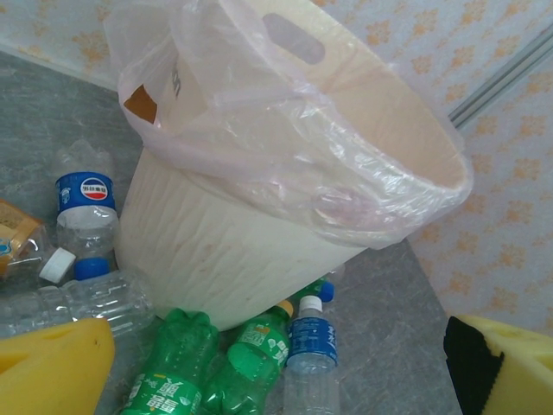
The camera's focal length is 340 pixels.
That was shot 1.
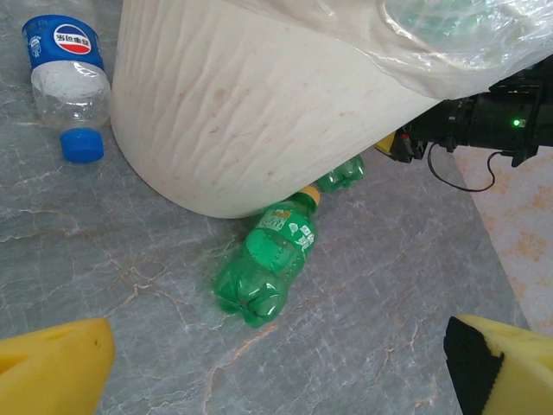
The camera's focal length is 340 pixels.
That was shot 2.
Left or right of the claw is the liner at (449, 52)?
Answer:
right
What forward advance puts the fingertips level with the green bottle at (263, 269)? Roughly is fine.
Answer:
162 mm
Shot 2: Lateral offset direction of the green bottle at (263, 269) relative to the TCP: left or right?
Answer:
left
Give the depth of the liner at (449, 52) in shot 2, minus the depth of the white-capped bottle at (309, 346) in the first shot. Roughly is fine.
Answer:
-245 mm
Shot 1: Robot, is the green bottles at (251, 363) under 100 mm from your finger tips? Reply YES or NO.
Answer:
NO
